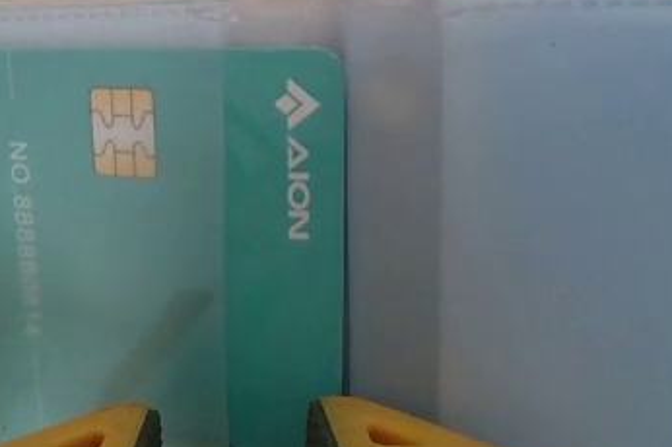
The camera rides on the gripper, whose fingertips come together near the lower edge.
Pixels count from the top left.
The card at <191, 201> lies roughly 3.0 cm from the fingertips.
